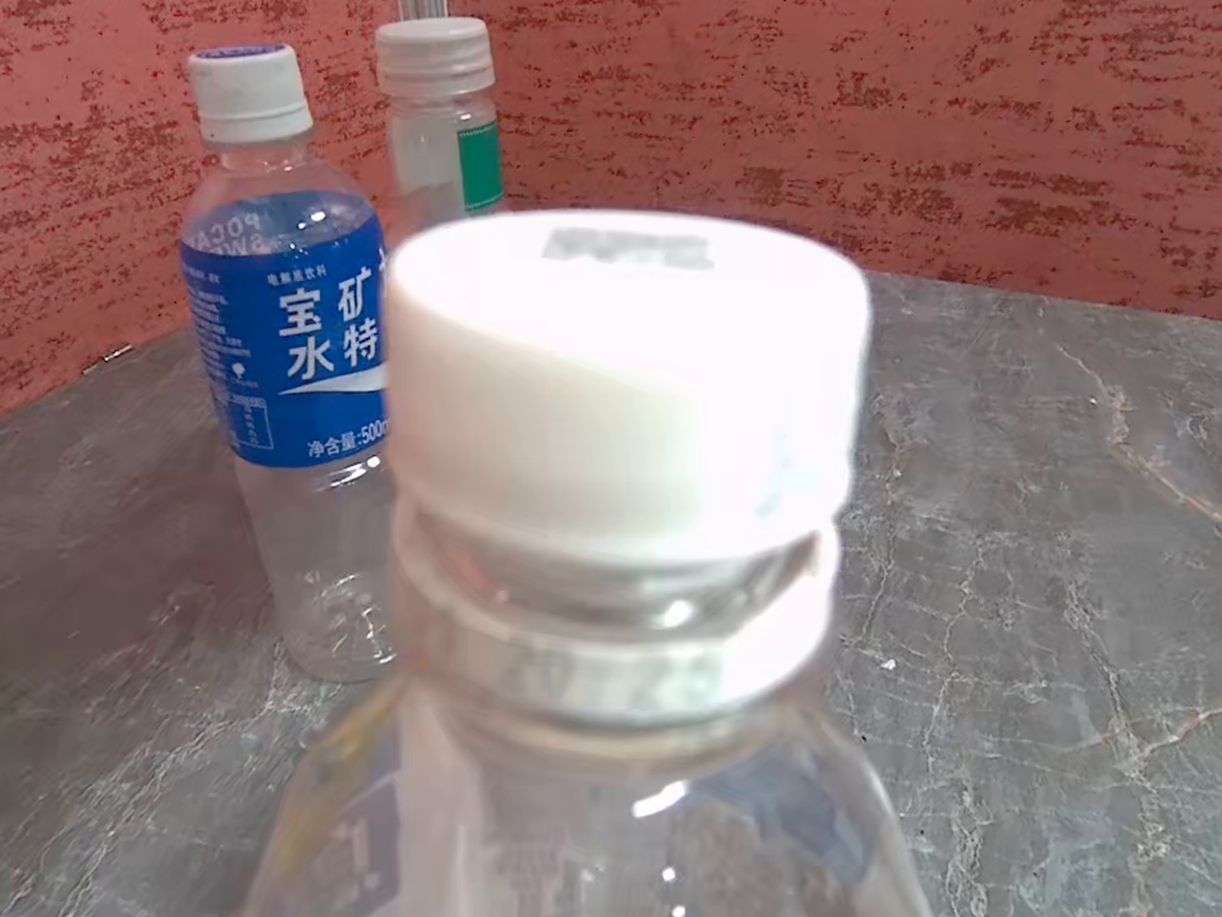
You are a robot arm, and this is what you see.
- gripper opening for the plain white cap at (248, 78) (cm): 2.9
